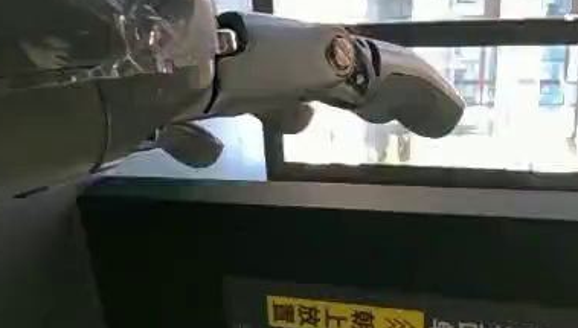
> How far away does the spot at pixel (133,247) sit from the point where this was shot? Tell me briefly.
The z-distance from the camera to the spot at pixel (133,247) is 16.1 inches.
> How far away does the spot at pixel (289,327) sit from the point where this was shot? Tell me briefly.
The z-distance from the camera to the spot at pixel (289,327) is 15.5 inches.
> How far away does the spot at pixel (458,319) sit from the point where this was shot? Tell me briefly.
The z-distance from the camera to the spot at pixel (458,319) is 14.0 inches.
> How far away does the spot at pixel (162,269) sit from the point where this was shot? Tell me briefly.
The z-distance from the camera to the spot at pixel (162,269) is 16.1 inches.
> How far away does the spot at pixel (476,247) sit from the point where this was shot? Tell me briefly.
The z-distance from the camera to the spot at pixel (476,247) is 13.5 inches.
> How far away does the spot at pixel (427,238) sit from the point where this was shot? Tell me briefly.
The z-distance from the camera to the spot at pixel (427,238) is 13.8 inches.
